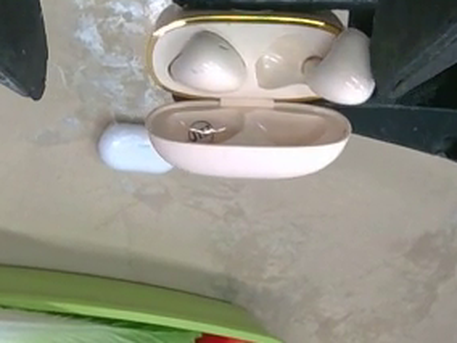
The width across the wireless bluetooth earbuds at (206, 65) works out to 17 millimetres.
